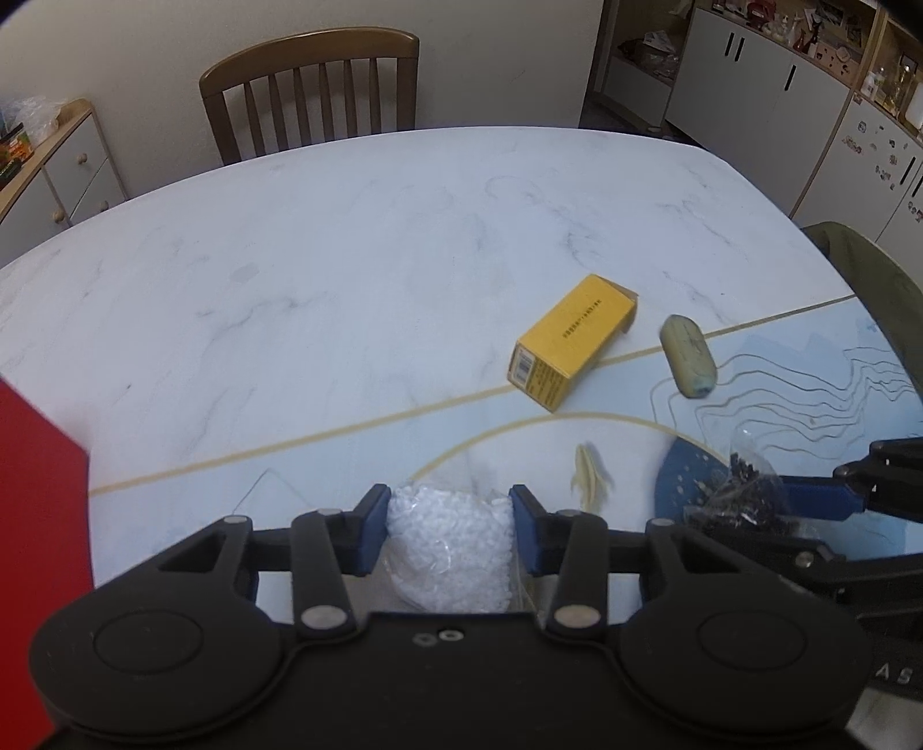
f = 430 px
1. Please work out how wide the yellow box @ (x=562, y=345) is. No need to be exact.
3 centimetres
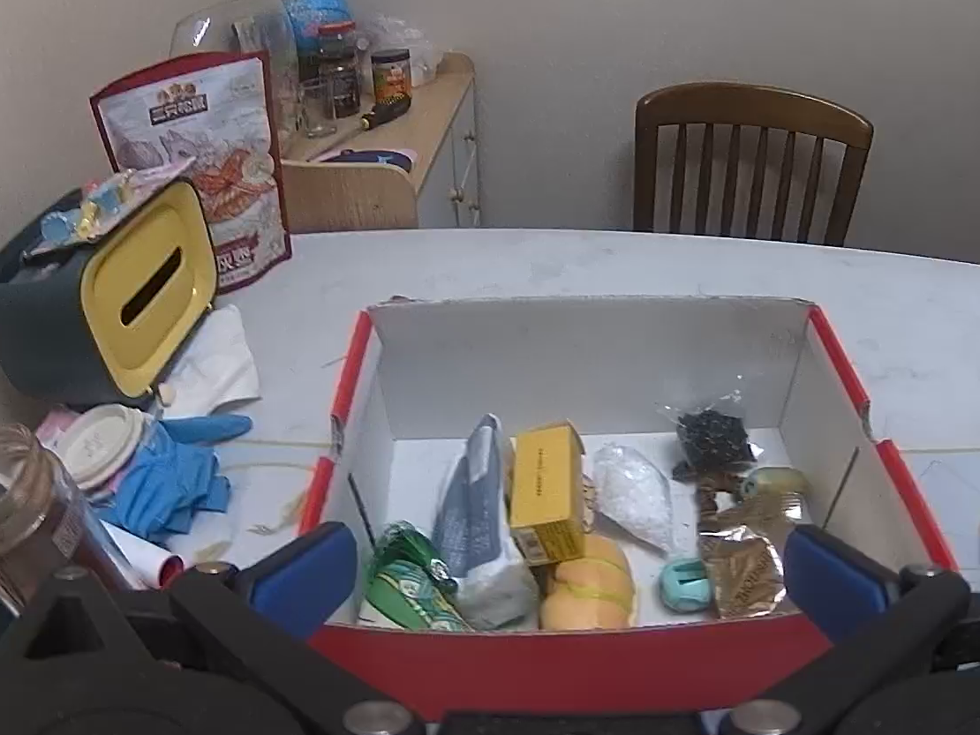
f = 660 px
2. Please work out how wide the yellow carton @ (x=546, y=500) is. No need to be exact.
3 centimetres
